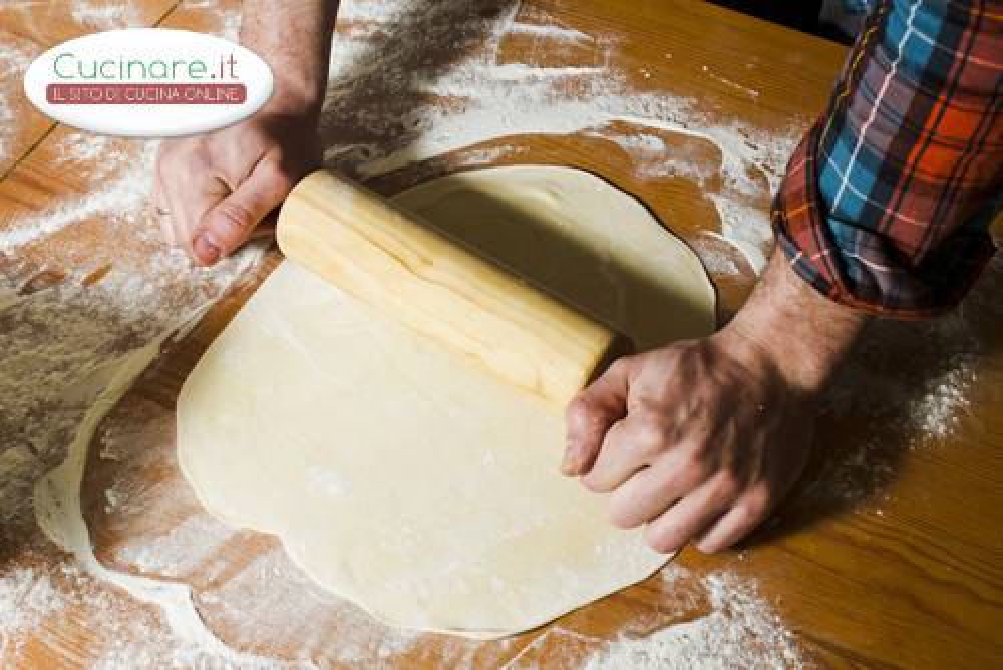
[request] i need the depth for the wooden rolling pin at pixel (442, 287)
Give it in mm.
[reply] 945 mm
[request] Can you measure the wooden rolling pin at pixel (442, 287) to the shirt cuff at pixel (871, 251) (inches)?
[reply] 10.8 in
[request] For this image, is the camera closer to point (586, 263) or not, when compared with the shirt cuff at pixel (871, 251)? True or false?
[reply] false
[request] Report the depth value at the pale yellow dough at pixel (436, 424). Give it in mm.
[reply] 957 mm
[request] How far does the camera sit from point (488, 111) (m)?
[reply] 1.150 m
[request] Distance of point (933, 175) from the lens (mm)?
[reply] 844 mm
